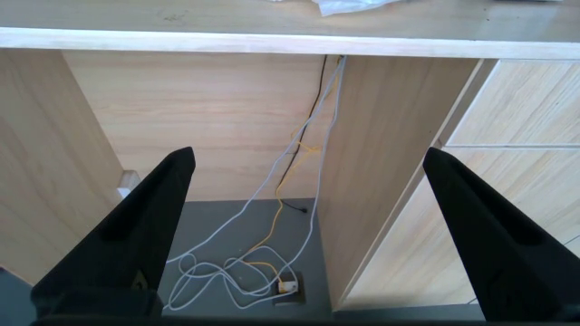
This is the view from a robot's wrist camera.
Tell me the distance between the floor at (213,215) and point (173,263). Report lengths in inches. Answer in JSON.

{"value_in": 8.9}

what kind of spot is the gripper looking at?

open space under a wooden desk

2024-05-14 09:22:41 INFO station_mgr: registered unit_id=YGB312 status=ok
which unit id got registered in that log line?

The registered unit id is YGB312.

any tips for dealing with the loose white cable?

untangle it gently, don't yank

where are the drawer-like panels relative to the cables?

The panels are to the right of the cables.

